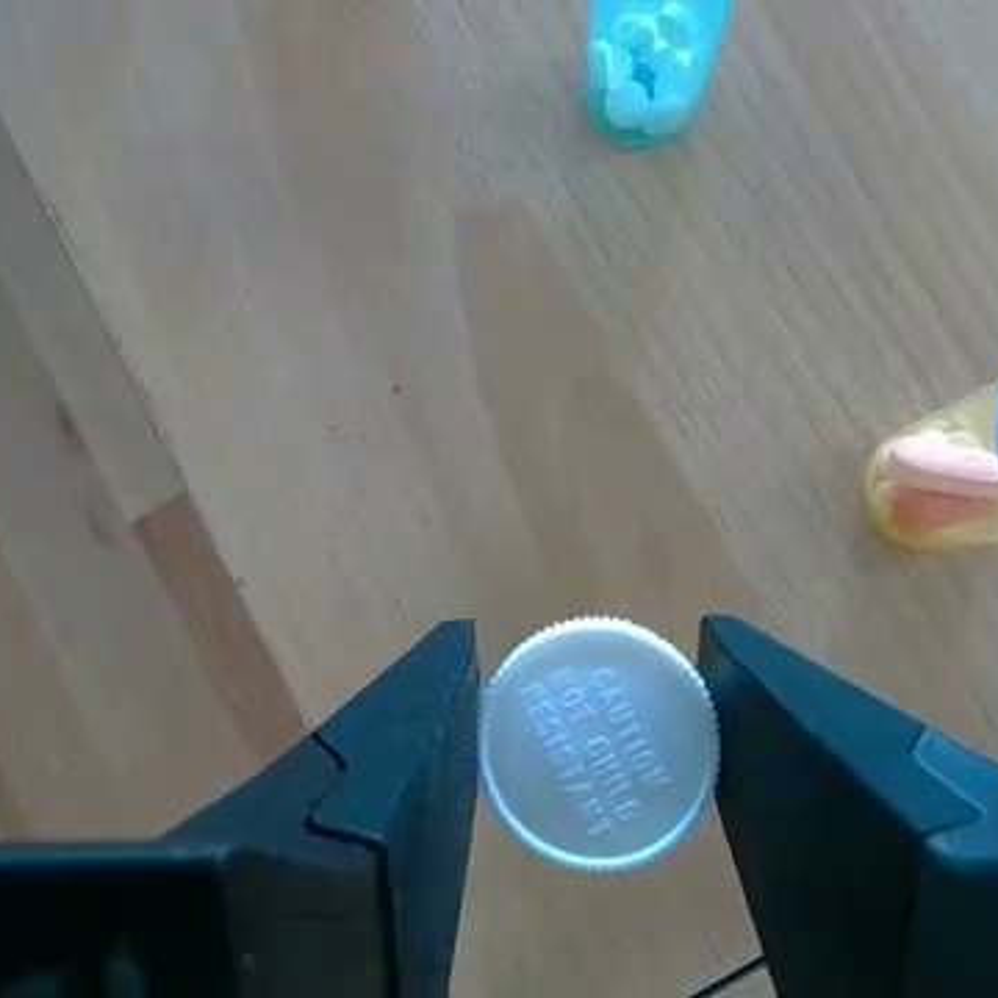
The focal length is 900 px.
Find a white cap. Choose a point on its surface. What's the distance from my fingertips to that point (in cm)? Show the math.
Where the fingertips would meet: pixel (603, 654), depth ≈ 10.9 cm
White cap: pixel (600, 736), depth ≈ 9.6 cm
Forward = object depth - fingertip depth = 9.6 - 10.9 = -1.3 cm
Right of the fingertips ≈ -0.2 cm
Down from the fingertips ≈ 0.7 cm
Distance = √(forward² + right² + down²) = √((-1.3)² + (-0.2)² + 0.7²) = 1.5 cm
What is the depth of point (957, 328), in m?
0.164
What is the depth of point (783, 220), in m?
0.168
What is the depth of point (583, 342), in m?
0.166
